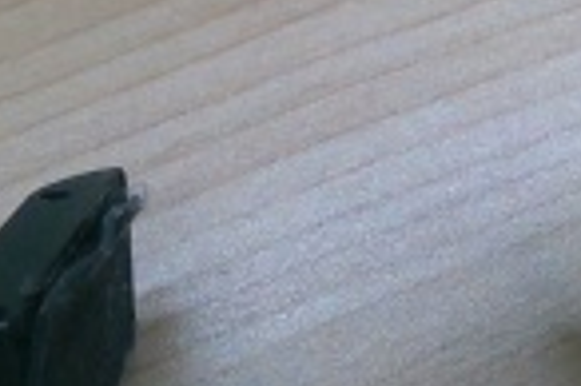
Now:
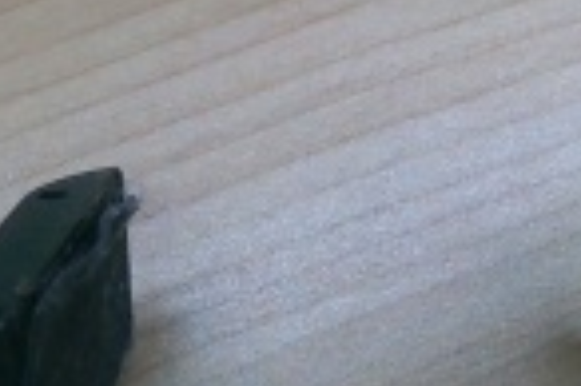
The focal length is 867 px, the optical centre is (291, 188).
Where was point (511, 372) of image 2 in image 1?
[496, 367]
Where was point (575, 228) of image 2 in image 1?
[559, 221]
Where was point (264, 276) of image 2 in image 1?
[247, 277]
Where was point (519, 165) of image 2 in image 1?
[502, 159]
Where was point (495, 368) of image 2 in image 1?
[480, 363]
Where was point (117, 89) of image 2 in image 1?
[98, 93]
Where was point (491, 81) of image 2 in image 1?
[473, 75]
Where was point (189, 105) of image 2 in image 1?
[170, 107]
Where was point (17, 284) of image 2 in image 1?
on the gripper
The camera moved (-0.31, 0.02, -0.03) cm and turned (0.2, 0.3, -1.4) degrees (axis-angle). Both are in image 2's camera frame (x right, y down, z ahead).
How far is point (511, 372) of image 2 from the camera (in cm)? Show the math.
Match in image 1: (496, 367)
Lens distortion: small
Without the rotation = (496, 367) rotated by (-0.2, -0.3, 1.4) degrees = (487, 375)
Disparity in x = 487 - 511 = -24 px
Pixels from centre = 487 - 291 = 196 px
Depth = (focal length * move right - pixels from centre * move ahead) / disparity = (867 * (-0.31) - 196 * (-0.03)) / (-24) = (-268.77 - (-5.88)) / (-24) = -262.89 / (-24) = 11.0 cm
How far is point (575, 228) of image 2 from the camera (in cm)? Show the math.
Match in image 1: (559, 221)
Lens distortion: small
Without the rotation = (559, 221) rotated by (-0.2, -0.3, 1.4) degrees = (553, 230)
Disparity in x = 553 - 575 = -22 px
Pixels from centre = 553 - 291 = 262 px
Depth = (focal length * move right - pixels from centre * move ahead) / disparity = (867 * (-0.31) - 262 * (-0.03)) / (-22) = (-268.77 - (-7.86)) / (-22) = -260.91 / (-22) = 11.9 cm
